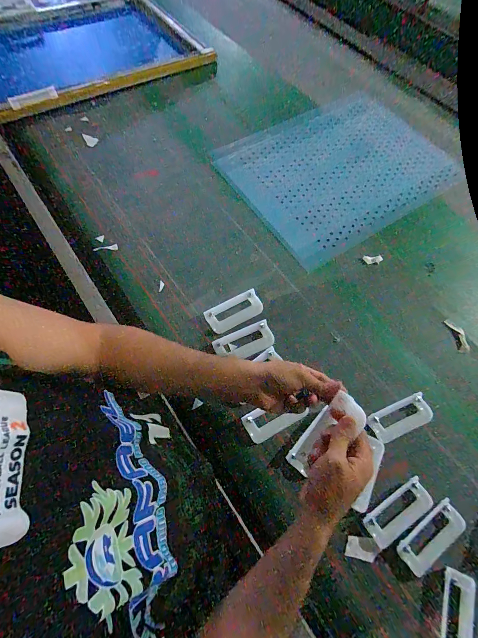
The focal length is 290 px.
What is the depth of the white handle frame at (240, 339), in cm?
61.2
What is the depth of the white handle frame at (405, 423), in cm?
55.4
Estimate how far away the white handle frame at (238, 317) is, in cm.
64.0
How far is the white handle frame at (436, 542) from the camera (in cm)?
47.4
